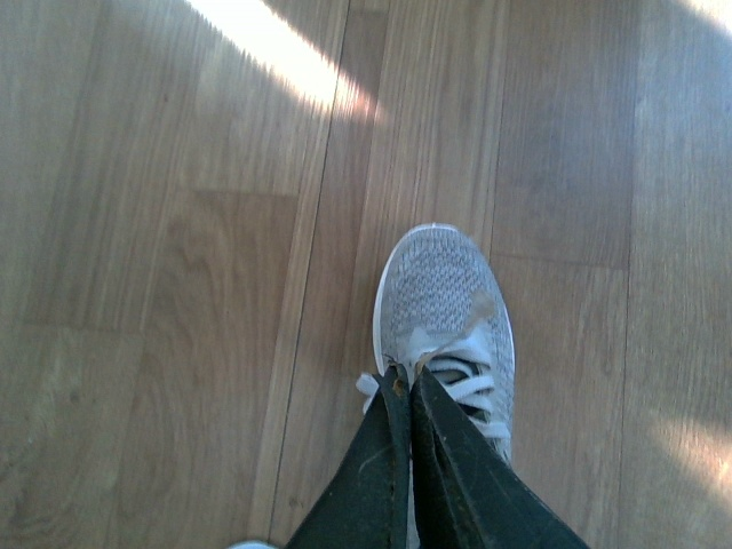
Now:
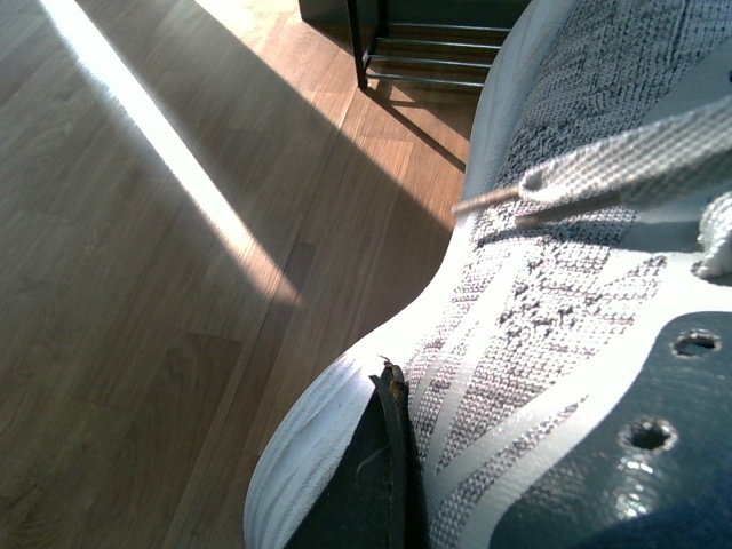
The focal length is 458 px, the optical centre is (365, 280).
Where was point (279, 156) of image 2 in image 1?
out of view
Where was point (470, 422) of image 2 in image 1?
moved
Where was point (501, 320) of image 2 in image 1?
moved
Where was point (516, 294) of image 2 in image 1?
moved
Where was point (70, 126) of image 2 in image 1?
out of view
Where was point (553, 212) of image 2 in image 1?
moved
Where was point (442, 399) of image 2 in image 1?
moved
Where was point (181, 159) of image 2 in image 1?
out of view
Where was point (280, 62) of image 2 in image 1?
out of view
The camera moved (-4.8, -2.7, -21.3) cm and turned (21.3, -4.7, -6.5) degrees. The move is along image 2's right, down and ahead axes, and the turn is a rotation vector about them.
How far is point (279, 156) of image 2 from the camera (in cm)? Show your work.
In image 1: out of view, so can't triangulate
Estimated depth ≈ 77.9 cm
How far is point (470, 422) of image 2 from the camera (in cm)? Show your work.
In image 1: it moved, so can't triangulate
Estimated depth ≈ 7.3 cm
